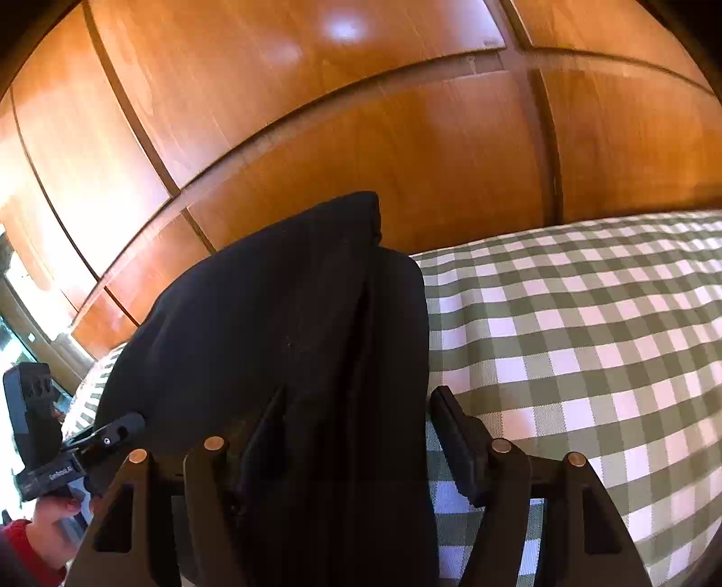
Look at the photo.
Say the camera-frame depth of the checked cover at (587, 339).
About 10.1 centimeters

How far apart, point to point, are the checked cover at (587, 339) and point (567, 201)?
About 16.8 centimeters

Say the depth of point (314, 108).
About 18.1 centimeters

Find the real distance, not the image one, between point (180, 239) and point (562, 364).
About 40.3 centimeters

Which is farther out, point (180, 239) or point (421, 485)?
Point (180, 239)

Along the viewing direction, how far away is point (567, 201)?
About 18.5 centimeters

